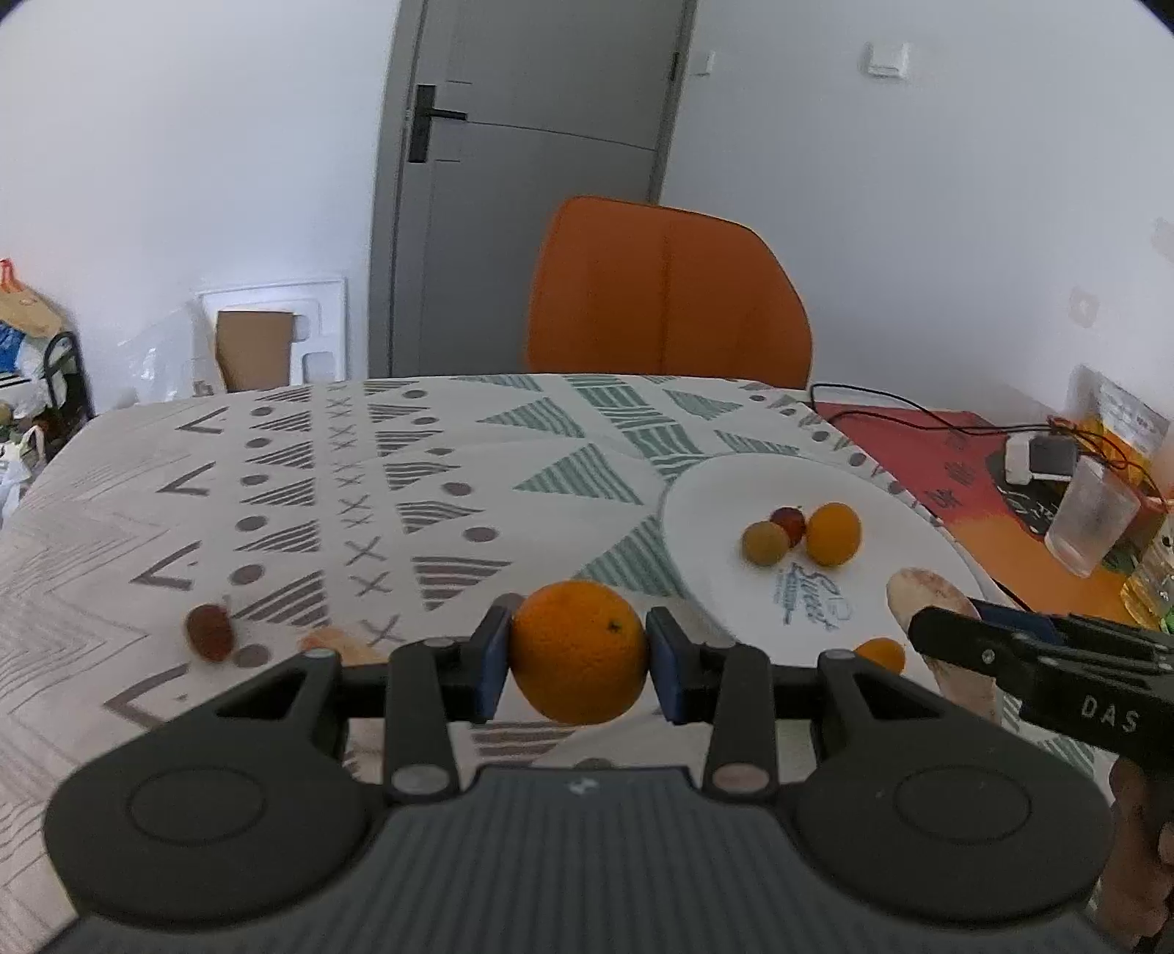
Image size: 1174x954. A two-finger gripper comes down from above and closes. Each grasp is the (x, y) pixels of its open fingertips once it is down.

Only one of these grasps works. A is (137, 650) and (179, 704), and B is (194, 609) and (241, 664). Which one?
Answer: B

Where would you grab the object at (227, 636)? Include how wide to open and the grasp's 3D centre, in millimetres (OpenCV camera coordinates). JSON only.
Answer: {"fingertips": [[170, 667], [258, 606]], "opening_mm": 54, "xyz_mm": [-165, 65, 197]}

